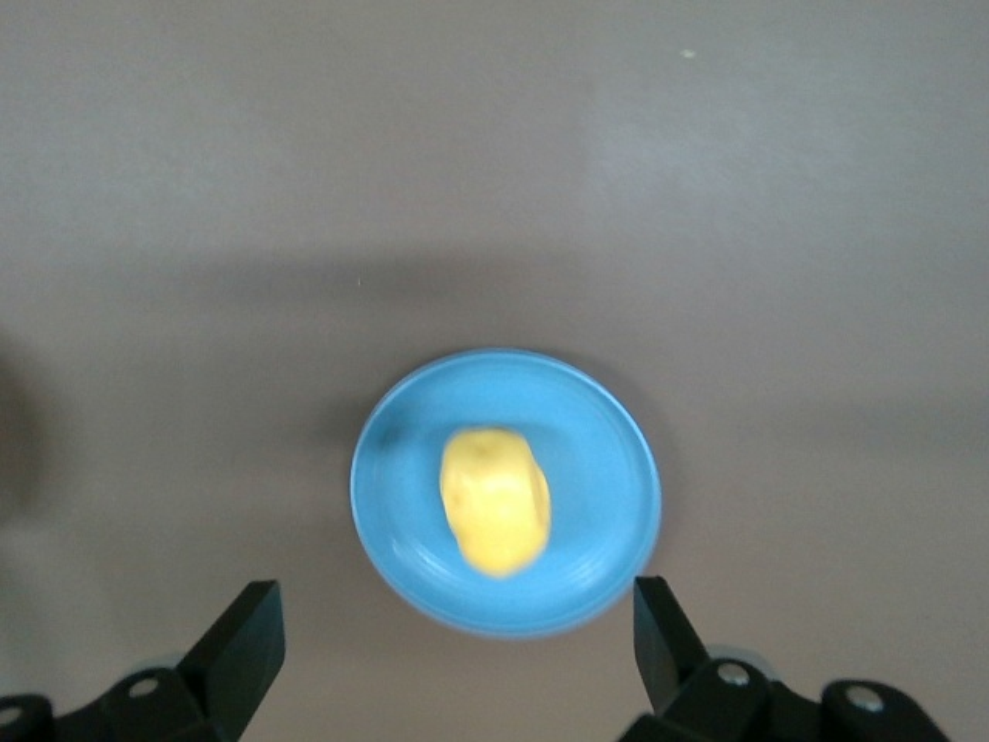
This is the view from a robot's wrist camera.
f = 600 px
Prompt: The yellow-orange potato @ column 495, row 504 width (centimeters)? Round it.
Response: 6 cm

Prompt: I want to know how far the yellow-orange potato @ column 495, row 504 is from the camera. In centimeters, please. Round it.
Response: 34 cm

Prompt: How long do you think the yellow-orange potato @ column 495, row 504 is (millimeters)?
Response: 89 mm

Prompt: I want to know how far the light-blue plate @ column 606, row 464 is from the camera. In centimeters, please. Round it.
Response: 37 cm

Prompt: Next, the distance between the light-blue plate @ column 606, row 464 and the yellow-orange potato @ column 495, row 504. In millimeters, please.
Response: 78 mm

